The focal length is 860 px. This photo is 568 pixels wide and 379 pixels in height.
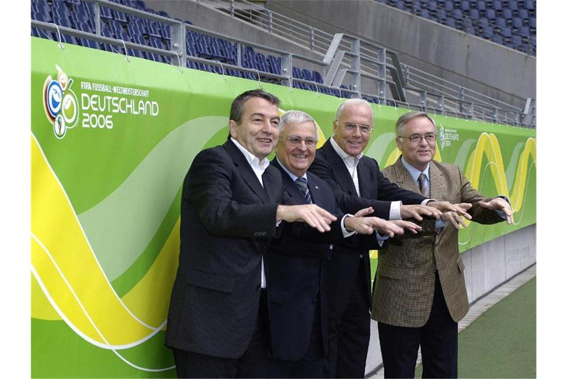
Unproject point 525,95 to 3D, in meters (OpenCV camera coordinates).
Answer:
(5.56, -2.15, 19.77)

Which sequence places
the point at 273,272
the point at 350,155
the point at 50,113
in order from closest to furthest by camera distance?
the point at 50,113
the point at 273,272
the point at 350,155

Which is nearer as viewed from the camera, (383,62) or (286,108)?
(286,108)

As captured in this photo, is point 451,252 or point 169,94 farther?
point 451,252

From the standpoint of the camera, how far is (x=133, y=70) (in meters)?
3.16

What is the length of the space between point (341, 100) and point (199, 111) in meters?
2.05

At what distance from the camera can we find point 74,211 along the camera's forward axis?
2.76 m

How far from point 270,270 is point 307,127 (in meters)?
0.57

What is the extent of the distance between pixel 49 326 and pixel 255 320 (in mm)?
763

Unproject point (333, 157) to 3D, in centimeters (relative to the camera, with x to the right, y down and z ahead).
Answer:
(23, -14, 392)

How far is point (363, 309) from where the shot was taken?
402cm

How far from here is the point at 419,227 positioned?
3.16 meters

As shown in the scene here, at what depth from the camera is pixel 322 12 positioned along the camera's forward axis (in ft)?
62.1

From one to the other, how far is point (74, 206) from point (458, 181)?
2.07 meters

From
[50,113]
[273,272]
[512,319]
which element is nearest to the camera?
[50,113]

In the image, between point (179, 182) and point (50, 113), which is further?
point (179, 182)

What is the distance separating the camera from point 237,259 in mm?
2957

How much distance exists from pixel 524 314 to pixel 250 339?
543 centimetres

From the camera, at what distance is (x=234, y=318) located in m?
2.96

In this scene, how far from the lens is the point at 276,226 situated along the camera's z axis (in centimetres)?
292

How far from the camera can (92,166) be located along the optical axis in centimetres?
287

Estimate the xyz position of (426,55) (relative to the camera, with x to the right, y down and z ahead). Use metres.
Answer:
(3.25, -3.07, 19.59)

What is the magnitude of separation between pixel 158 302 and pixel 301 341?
0.58 m
